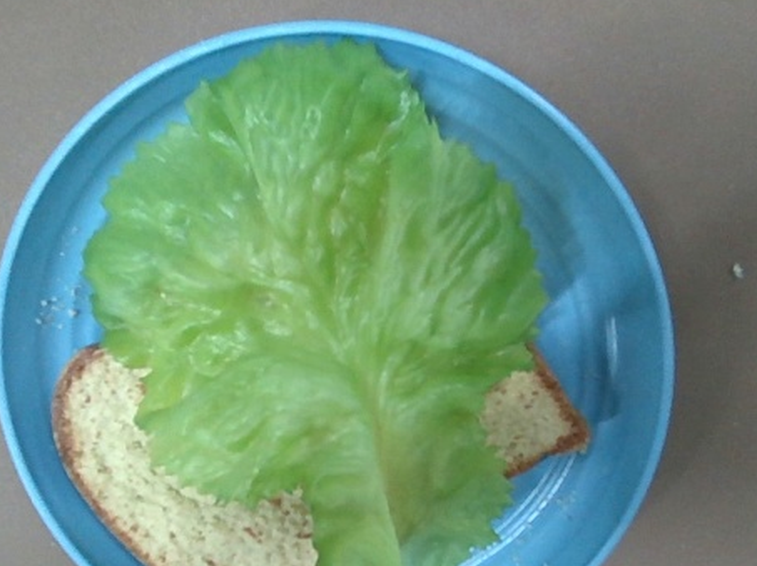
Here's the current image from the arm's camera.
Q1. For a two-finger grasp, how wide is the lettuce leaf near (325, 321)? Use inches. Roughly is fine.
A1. 6 inches

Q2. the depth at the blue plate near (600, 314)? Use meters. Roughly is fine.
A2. 0.19 meters

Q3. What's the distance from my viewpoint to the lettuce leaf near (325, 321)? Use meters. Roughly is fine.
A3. 0.16 meters

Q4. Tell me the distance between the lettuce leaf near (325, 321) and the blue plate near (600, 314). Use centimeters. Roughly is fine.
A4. 8 centimeters

